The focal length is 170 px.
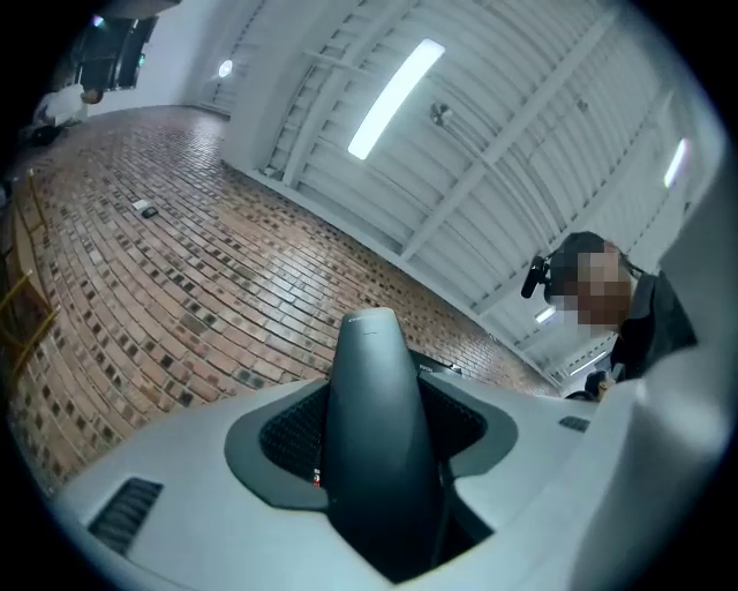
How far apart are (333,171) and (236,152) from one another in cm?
103.8

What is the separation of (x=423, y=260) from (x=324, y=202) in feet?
4.550

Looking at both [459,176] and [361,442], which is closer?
[361,442]

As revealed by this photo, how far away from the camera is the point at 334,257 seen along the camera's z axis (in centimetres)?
127.2

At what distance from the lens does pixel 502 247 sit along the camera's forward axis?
1850mm

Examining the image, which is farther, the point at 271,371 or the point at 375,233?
the point at 375,233

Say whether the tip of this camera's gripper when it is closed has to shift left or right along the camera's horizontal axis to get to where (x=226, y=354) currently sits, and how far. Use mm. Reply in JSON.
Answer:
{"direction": "left", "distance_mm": 558}

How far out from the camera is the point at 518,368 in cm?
217.2

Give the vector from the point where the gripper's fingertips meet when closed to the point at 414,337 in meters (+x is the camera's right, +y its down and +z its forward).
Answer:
(0.299, 0.272, 1.107)

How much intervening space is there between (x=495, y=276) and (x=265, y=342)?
264.0cm

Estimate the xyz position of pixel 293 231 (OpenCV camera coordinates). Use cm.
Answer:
(-57.9, -45.2, 118.2)

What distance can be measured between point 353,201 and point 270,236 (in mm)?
1120

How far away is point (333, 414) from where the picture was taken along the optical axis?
0.078 m

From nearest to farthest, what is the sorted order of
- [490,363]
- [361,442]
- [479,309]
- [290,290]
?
[361,442], [290,290], [490,363], [479,309]

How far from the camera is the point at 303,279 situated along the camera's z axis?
3.194 ft

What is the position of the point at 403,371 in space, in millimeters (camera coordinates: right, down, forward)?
(17, 43, 91)

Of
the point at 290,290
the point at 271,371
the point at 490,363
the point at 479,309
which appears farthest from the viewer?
the point at 479,309

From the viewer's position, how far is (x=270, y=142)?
4.366 feet

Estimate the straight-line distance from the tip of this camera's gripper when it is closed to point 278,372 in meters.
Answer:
0.677

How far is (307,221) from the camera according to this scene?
1367 millimetres

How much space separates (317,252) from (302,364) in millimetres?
790

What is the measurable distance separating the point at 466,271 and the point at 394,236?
3.493 feet

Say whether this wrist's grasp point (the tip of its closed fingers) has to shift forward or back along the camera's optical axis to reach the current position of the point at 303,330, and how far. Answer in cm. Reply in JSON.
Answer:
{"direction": "forward", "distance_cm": 67.4}

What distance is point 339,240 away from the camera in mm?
1454

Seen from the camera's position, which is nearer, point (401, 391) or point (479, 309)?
point (401, 391)

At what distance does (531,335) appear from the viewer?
274.0cm

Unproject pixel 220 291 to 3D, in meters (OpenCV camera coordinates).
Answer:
(-0.684, -0.005, 0.643)
